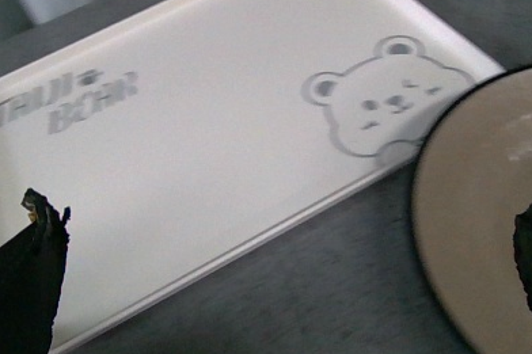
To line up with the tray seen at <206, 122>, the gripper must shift left.
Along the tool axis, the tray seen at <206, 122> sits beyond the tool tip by 29.5 centimetres.
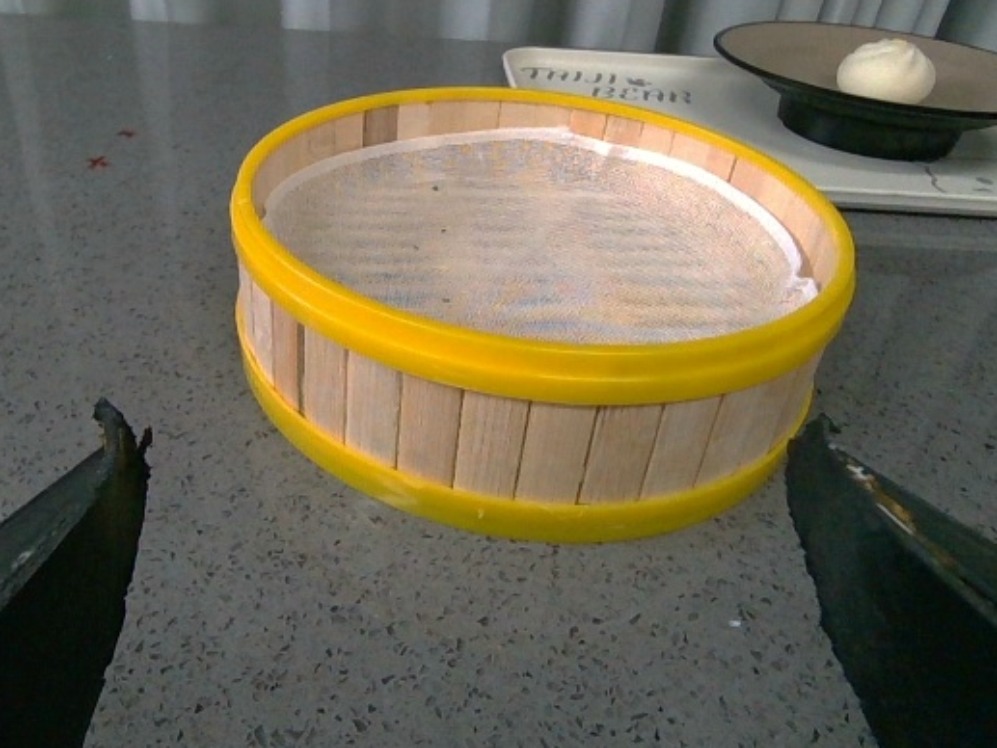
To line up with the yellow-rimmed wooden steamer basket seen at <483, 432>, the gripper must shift right.
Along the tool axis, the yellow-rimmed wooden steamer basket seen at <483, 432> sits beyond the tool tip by 8.4 centimetres.
